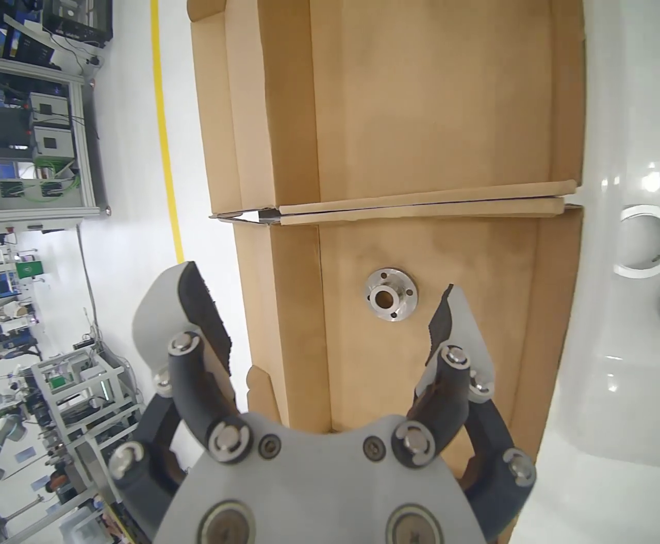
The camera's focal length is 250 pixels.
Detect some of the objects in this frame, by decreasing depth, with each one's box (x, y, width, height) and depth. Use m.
- aluminum frame cart: [30, 348, 114, 152]; 2.452 m
- brown cardboard box: [235, 209, 347, 247]; 0.322 m
- brown cardboard box: [188, 0, 396, 215]; 0.245 m
- metal flange: [364, 268, 54, 53]; 0.234 m

